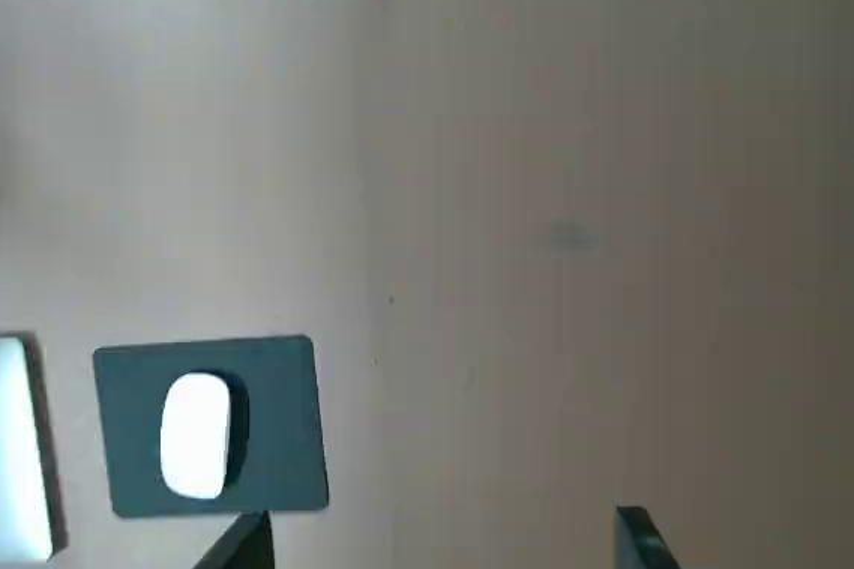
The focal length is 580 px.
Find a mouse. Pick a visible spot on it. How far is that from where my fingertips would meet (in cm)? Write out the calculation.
Where the fingertips would meet: at (448, 512), depth ≈ 15.6 cm
Mouse: at (197, 412), depth ≈ 51.0 cm
Forward = object depth - fingertip depth = 51.0 - 15.6 = 35.4 cm
Right of the fingertips ≈ -24.1 cm
Down from the fingertips ≈ 3.6 cm
Total distance = sqrt(forward^2 + right^2 + down^2) = sqrt(35.4^2 + (-24.1)^2 + 3.6^2) = 43.0 cm
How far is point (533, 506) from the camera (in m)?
0.521
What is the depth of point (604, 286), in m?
0.501
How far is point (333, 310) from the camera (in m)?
0.517
